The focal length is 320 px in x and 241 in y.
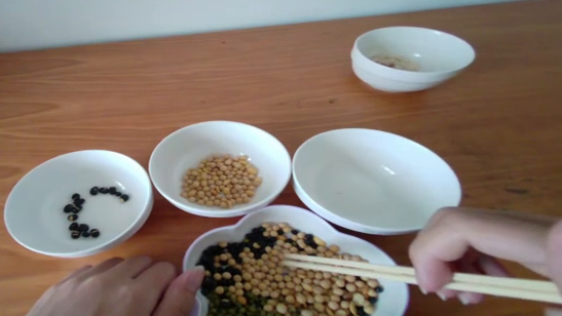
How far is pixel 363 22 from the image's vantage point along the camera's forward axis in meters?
0.567

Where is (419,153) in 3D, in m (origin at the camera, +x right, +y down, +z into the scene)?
(0.102, -0.006, 0.295)

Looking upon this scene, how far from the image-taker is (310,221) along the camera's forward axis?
269mm

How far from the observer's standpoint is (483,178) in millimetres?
369

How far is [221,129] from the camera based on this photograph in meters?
0.291

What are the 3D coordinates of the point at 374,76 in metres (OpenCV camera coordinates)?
(0.101, -0.127, 0.415)

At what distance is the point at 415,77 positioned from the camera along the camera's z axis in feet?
1.368

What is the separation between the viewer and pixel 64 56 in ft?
1.381

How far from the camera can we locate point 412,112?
0.416m

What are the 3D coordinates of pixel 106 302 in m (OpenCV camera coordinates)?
(-0.098, 0.110, 0.166)

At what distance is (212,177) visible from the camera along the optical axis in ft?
0.988

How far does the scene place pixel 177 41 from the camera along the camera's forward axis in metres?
0.480
